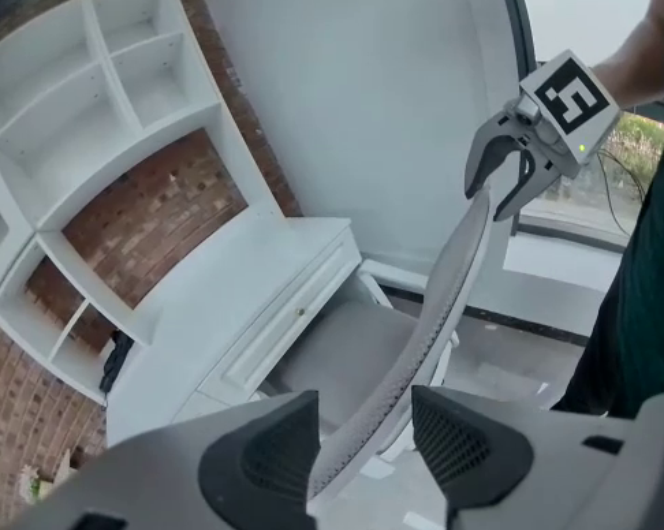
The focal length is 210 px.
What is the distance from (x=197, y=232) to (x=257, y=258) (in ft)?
1.522

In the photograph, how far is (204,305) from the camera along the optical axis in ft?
1.939

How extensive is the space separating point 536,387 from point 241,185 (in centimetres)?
165.5

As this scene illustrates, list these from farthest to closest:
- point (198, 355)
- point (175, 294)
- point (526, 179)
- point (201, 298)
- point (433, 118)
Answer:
point (175, 294) > point (201, 298) > point (433, 118) > point (198, 355) > point (526, 179)

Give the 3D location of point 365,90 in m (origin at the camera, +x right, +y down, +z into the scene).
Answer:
(0.097, -0.602, 0.591)

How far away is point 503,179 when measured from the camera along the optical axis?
0.492 meters

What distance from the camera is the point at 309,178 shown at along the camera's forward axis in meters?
1.068

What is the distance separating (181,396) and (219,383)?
0.098 metres

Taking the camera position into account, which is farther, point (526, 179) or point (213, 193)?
point (213, 193)

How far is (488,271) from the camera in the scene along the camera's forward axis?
0.728 m

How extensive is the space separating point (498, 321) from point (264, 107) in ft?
5.339

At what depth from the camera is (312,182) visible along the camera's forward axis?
1077 mm

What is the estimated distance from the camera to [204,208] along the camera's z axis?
90.0 cm

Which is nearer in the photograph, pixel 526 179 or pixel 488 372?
pixel 526 179

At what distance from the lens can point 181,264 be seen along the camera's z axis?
79.5 cm

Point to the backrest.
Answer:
(433, 314)

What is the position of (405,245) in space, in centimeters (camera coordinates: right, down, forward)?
(35.6, -10.1, 96.5)

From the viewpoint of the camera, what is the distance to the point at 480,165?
19.7 centimetres
